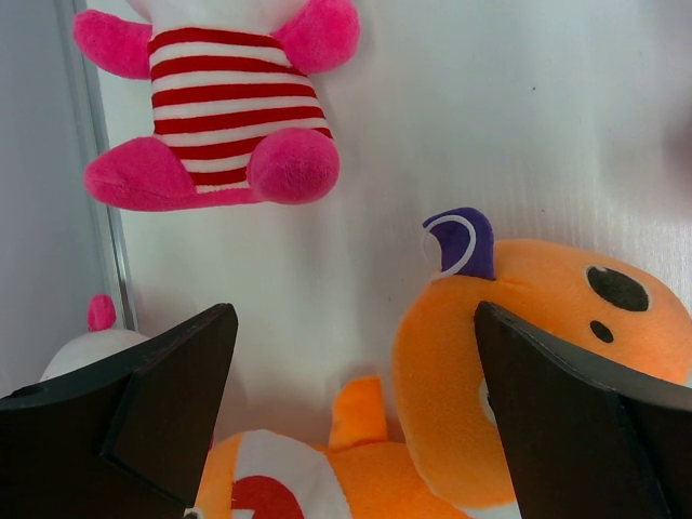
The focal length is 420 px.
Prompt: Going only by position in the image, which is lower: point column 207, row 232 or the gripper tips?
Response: The gripper tips are lower in the image.

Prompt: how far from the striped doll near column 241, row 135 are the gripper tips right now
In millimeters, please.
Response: Distance is 99 mm.

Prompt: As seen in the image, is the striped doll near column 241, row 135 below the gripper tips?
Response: No.

